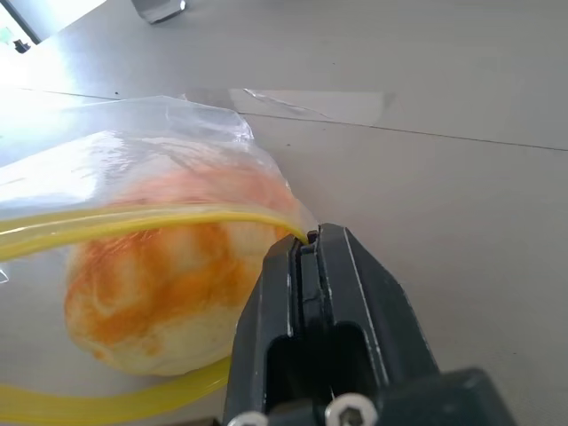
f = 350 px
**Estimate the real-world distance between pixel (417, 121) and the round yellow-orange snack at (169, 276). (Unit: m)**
roughly 0.173 m

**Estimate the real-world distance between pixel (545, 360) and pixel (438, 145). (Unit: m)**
roughly 0.115 m

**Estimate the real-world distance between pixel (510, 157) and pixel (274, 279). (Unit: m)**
roughly 0.162 m

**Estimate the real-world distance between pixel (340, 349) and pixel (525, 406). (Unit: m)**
roughly 0.090 m

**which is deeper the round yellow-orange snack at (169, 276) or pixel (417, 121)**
pixel (417, 121)

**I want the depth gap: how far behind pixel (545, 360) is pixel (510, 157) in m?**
roughly 0.060 m

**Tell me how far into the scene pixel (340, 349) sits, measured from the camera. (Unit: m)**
roughly 0.061 m

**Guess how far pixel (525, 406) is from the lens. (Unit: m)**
roughly 0.108 m

